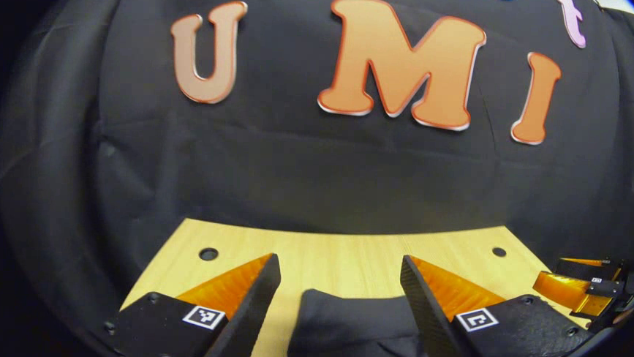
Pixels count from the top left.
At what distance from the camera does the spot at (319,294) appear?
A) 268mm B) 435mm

B

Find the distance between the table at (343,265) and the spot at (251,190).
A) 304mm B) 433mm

A

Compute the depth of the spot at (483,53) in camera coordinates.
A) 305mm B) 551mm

A

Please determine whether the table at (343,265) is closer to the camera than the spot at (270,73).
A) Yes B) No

B

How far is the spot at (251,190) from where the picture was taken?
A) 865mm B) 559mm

B

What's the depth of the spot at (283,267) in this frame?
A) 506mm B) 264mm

A

